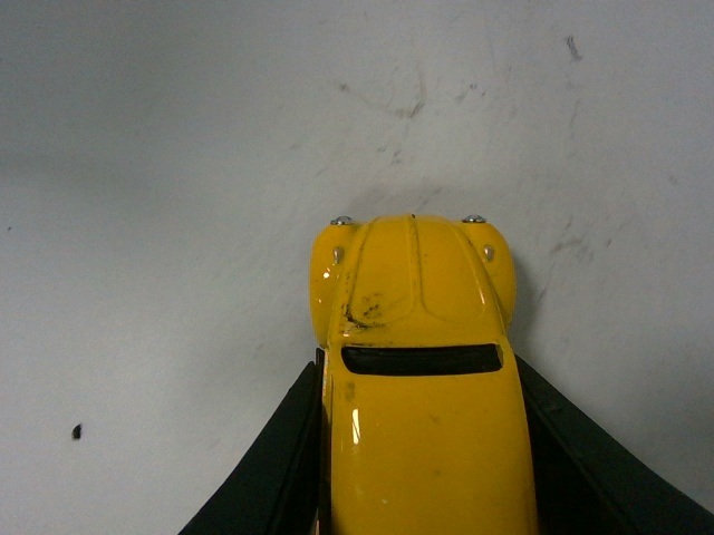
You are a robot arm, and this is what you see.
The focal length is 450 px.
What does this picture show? A yellow toy car between black gripper fingers, seen from above on a scuffed, pale surface.
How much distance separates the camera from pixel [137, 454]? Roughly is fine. about 110 millimetres
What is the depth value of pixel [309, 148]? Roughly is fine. about 135 millimetres
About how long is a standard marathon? A standard marathon is about 42.2 kilometres long.
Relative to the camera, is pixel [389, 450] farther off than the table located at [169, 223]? no
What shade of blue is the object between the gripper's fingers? It's yellow, not blue.
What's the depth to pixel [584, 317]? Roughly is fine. about 118 millimetres
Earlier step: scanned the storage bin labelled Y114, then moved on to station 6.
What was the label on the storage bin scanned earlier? Y114
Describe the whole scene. A yellow toy car sits between two black gripper fingers at the bottom of the view. The pale surface around it has dark scuffs and a small black speck on the left. The car's paint has some dark marks on it.
